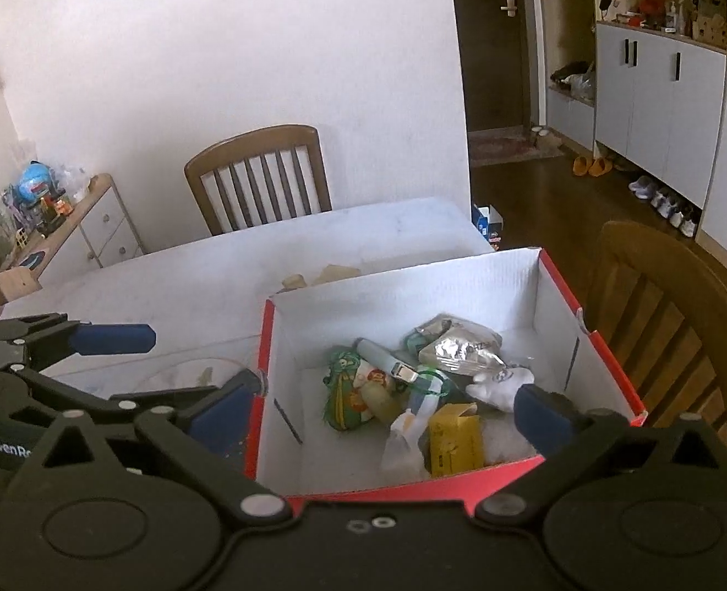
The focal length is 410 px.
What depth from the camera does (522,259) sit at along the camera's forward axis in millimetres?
394

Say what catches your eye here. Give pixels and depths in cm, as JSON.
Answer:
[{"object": "wooden chair", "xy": [685, 335], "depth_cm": 46.3}]

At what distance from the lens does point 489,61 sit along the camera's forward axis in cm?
261.1

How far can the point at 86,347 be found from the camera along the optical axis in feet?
0.67

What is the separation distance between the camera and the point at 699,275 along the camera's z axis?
42.0cm

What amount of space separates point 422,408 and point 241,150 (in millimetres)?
1160

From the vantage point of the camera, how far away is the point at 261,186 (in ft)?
4.57

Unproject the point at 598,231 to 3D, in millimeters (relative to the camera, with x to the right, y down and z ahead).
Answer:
(1205, -332, 1846)

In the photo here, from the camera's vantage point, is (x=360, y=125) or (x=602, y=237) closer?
(x=602, y=237)

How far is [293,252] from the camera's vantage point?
67.1 centimetres

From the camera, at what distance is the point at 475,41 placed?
2.51 m

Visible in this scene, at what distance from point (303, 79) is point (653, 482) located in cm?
138.6

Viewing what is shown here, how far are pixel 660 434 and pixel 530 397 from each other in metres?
0.04

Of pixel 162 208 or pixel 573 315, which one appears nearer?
pixel 573 315

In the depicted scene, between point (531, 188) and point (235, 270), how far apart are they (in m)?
2.12

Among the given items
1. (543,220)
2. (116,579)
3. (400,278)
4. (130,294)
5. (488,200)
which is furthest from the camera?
(488,200)

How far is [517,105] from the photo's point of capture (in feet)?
9.34

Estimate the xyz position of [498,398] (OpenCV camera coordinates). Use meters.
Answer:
(0.116, 0.089, 0.332)
